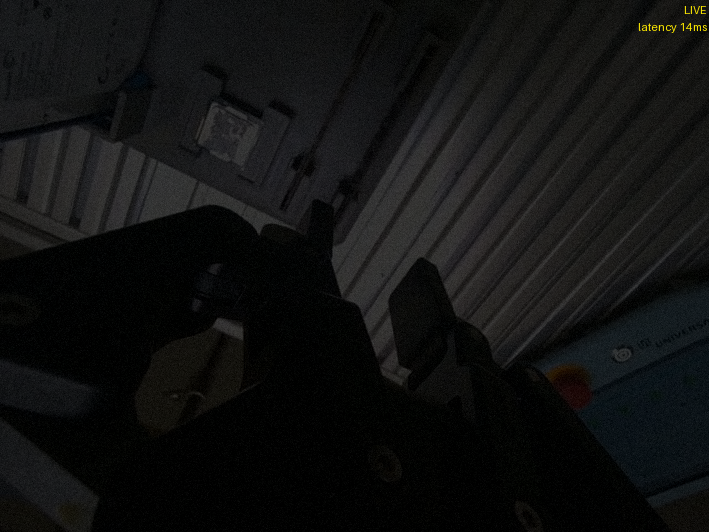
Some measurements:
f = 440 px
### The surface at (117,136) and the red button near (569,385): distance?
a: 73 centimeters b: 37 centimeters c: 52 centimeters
b

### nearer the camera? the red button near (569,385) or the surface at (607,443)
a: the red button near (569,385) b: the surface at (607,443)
a

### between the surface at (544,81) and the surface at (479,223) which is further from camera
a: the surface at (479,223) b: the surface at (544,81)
a

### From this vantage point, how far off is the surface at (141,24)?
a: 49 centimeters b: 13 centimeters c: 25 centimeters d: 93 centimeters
c

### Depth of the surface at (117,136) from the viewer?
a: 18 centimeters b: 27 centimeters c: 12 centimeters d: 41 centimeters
b

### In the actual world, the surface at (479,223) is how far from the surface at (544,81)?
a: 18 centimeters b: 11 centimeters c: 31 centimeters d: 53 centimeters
b

